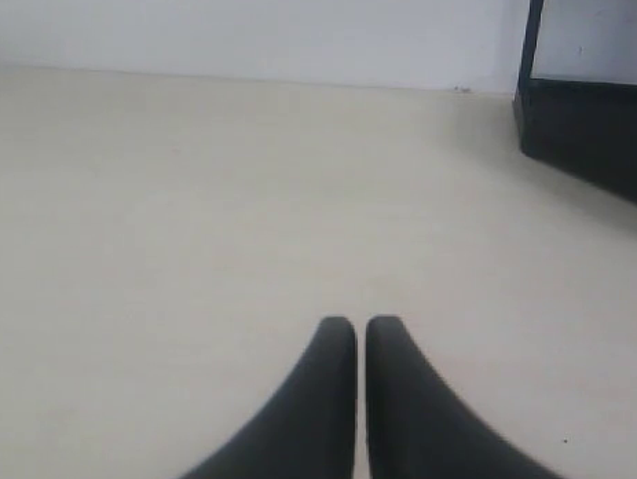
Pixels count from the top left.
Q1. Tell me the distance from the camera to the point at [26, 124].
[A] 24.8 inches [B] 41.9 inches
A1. [A] 24.8 inches

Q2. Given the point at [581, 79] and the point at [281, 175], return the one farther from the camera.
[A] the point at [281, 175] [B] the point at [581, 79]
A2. [B] the point at [581, 79]

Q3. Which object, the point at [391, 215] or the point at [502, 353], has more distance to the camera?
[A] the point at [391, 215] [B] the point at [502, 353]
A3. [A] the point at [391, 215]

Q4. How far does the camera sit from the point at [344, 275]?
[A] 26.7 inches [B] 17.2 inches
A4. [B] 17.2 inches

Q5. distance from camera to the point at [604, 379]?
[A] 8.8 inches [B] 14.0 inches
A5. [B] 14.0 inches

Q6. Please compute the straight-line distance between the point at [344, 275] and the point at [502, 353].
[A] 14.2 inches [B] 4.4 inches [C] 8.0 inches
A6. [B] 4.4 inches

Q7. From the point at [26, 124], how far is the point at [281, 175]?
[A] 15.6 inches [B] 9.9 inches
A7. [B] 9.9 inches

